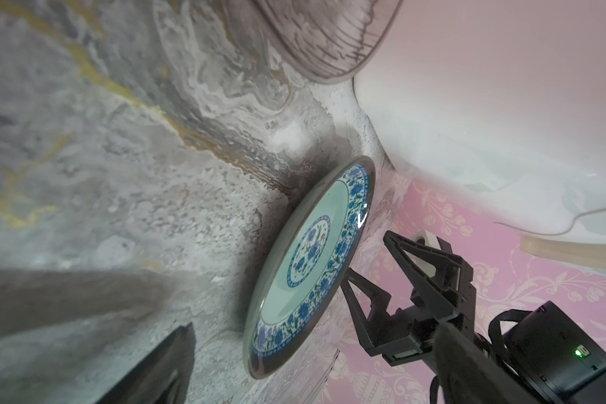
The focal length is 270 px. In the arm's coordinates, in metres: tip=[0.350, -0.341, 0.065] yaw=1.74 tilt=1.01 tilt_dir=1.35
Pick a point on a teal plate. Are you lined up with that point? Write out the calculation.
Teal plate: pixel (313, 249)
Going straight down, the gripper lands at: (211, 262)
Offset right in the image ≈ 0.068 m
Offset up in the image ≈ -0.078 m (measured in the arm's xy plane; from this camera angle, the point appears above the landing spot)
Image right, in the arm's axes = (cos(yaw), sin(yaw)) = (cos(1.74), sin(1.74)) = (-0.168, 0.986)
Image up, in the arm's axes = (-sin(yaw), cos(yaw)) = (-0.986, -0.168)
Move = offset right * image right + offset up * image up = 0.068 * (-0.168, 0.986) + (-0.078) * (-0.986, -0.168) = (0.065, 0.080) m
New position = tip + move = (0.350, -0.341) + (0.065, 0.080) = (0.415, -0.261) m
Length of the move = sqrt(0.065^2 + 0.080^2) = 0.103 m
Lined up (within 0.02 m)? 0.103 >= 0.02, so no
